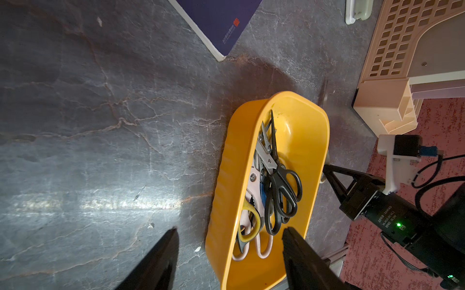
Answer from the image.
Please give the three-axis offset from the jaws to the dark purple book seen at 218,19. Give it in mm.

12 mm to the left, 119 mm up, 139 mm forward

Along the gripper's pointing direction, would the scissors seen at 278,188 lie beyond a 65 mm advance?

yes

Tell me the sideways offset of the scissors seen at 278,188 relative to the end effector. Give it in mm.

71 mm to the right

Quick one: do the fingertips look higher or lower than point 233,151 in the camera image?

lower

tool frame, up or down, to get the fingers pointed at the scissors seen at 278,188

down

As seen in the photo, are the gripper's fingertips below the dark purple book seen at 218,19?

yes

